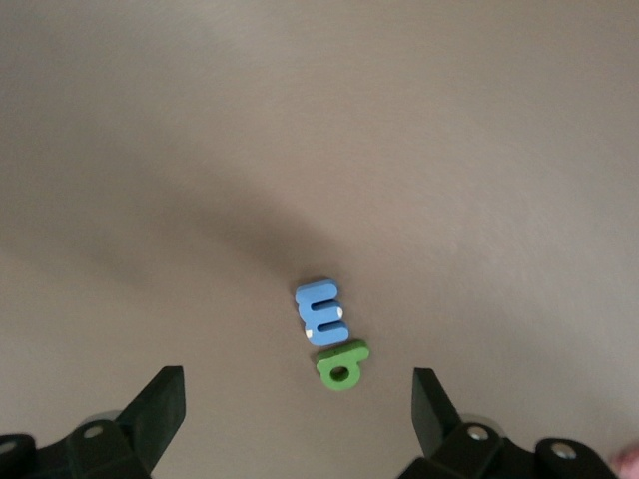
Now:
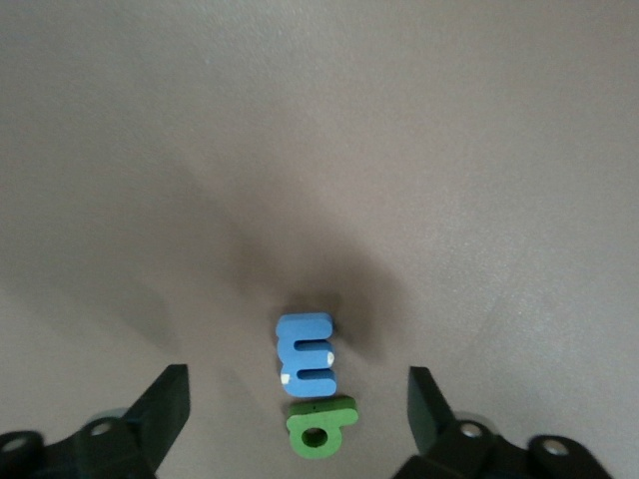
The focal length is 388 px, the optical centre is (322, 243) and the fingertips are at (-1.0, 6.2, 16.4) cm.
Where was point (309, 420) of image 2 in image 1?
[332, 361]
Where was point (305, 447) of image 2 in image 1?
[333, 382]
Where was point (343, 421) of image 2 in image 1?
[359, 358]
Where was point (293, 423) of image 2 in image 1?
[321, 366]
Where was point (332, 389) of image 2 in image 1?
[346, 335]
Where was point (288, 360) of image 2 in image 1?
[308, 319]
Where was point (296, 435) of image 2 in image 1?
[325, 375]
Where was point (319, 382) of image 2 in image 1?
[335, 332]
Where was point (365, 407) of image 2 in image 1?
[374, 345]
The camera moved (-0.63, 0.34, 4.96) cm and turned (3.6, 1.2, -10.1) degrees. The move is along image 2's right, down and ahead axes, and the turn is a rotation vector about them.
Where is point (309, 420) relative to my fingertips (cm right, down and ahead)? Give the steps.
Same point in image 1: (332, 361)
Lens distortion: small
Without the rotation = (332, 361) rotated by (-3.6, -1.2, 10.1) degrees = (301, 387)
Disparity in y = 387 − 420 = -33 px
Pixels from centre = 387 − 243 = 144 px
Depth = (focal length × move down − pixels from centre × move ahead) ÷ disparity = (388 × 0.34 − 144 × 4.96) ÷ (-33) = (131.92 − 714.24) ÷ (-33) = -582.32 ÷ (-33) = 17.6 cm
Right of the camera = (x − centre x) × depth ÷ focal length = (309 − 322) × 17.6 ÷ 388 = -0.6 cm
Down from the camera = (y − centre y) × depth ÷ focal length = (420 − 243) × 17.6 ÷ 388 = 8.0 cm
From the fingertips = (right, down, depth) − fingertips = (-0.6, 8.0, 17.6) − (-1.0, 6.2, 16.4) = (0.4, 1.8, 1.2) cm
Between the fingers? no
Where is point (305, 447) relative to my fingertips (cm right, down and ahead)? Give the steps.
Same point in image 1: (333, 382)
Lens distortion: small
Without the rotation = (333, 382) rotated by (-3.6, -1.2, 10.1) degrees = (298, 409)
Disparity in y = 409 − 447 = -38 px
Pixels from centre = 409 − 243 = 166 px
Depth = (focal length × move down − pixels from centre × move ahead) ÷ disparity = (388 × 0.34 − 166 × 4.96) ÷ (-38) = (131.92 − 823.36) ÷ (-38) = -691.44 ÷ (-38) = 18.2 cm
Right of the camera = (x − centre x) × depth ÷ focal length = (305 − 322) × 18.2 ÷ 388 = -0.8 cm
Down from the camera = (y − centre y) × depth ÷ focal length = (447 − 243) × 18.2 ÷ 388 = 9.6 cm
From the fingertips = (right, down, depth) − fingertips = (-0.8, 9.6, 18.2) − (-1.0, 6.2, 16.4) = (0.2, 3.4, 1.8) cm
Between the fingers? no
